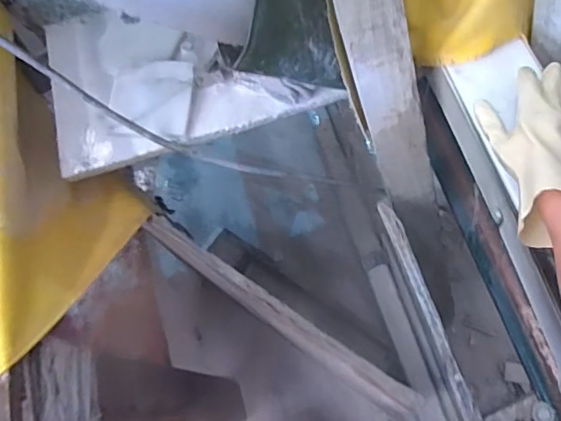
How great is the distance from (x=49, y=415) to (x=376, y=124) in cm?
44.6

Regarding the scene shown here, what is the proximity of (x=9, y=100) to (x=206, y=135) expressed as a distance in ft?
0.761

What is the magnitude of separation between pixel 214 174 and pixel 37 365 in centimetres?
94.6

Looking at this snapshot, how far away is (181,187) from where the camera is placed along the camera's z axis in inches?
58.03

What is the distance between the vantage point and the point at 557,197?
0.384 metres

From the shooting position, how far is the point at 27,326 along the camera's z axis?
1.846ft

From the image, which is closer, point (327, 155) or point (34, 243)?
point (34, 243)

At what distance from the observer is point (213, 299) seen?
4.288 ft

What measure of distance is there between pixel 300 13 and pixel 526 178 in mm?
273

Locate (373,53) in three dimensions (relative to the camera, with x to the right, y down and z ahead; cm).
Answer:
(9.9, -16.6, 53.2)

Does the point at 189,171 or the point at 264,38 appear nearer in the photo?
the point at 264,38

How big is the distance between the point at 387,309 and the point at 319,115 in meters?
0.470

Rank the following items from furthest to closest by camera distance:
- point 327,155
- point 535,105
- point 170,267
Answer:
1. point 170,267
2. point 327,155
3. point 535,105

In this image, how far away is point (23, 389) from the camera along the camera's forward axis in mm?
540

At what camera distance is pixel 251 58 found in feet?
1.703

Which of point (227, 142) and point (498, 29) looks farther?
point (227, 142)

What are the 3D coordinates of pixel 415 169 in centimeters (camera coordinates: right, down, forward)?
(18.4, -5.7, 69.0)

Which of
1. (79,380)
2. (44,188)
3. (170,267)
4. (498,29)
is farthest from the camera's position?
(170,267)

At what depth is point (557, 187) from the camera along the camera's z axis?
38.8cm

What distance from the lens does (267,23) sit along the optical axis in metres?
0.492

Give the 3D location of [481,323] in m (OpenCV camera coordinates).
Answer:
(0.463, 0.258, 1.170)

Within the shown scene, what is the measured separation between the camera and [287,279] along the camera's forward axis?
129.6 centimetres

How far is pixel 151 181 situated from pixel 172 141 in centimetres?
81.9
